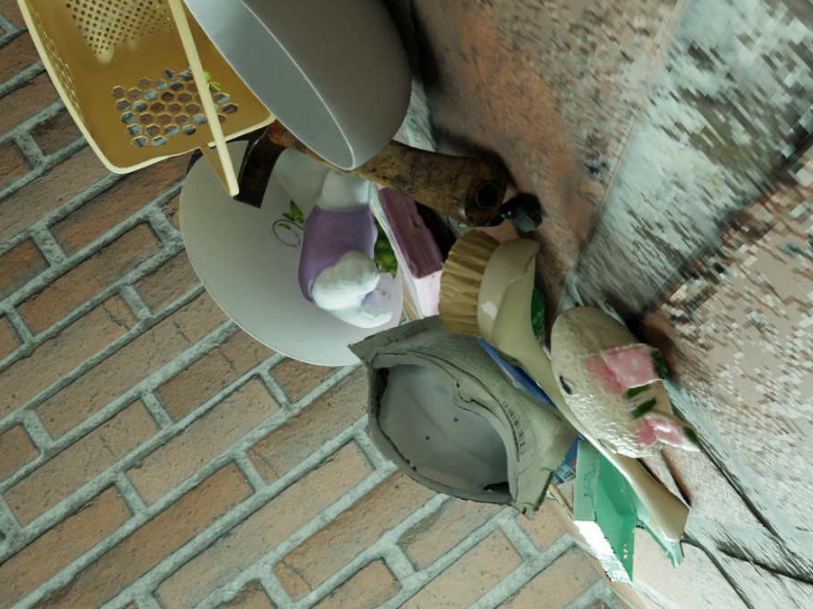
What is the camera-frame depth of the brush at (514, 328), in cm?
50.5
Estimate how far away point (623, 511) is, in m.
0.644
